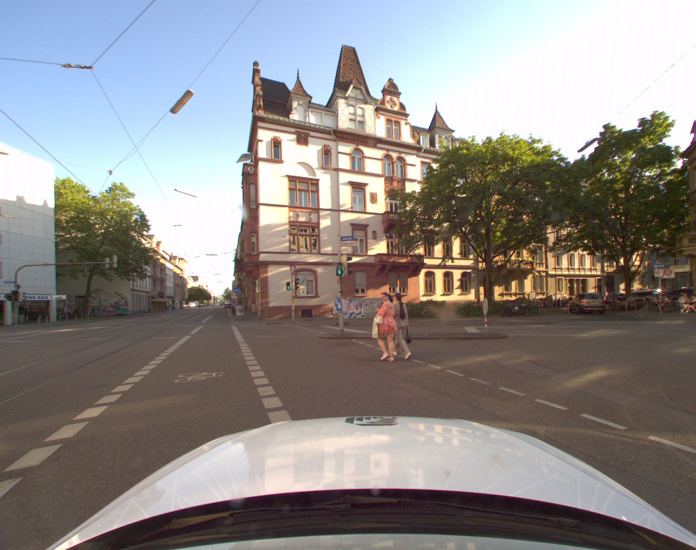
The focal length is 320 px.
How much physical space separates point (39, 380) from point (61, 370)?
119 cm

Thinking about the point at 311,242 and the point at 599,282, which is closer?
the point at 311,242

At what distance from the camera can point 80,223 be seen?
43.7 m

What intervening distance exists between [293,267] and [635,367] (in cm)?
1944

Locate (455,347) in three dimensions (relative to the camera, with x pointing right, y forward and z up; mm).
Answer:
(3290, 9388, -2200)

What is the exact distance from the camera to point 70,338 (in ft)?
54.3

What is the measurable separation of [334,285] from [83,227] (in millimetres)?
36060

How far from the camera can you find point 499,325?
17531 millimetres

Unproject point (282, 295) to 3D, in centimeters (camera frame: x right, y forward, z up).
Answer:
(-552, 2757, -175)

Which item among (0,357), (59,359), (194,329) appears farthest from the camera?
(194,329)

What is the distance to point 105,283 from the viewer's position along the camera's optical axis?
175 feet

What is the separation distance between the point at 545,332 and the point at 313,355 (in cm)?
951

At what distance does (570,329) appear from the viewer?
13.6 meters

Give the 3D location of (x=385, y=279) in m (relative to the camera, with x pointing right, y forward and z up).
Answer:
(3.77, 30.93, -0.50)

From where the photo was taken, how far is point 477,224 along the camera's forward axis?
19.7 meters

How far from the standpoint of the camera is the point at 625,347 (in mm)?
8474

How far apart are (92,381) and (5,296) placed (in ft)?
132

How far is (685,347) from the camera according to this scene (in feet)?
27.0

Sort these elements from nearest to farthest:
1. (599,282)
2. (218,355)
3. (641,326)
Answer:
(218,355) → (641,326) → (599,282)

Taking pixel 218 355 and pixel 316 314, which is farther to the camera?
pixel 316 314

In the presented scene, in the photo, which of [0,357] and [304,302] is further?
[304,302]

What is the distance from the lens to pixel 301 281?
76.8 ft

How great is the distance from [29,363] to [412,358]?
1058cm
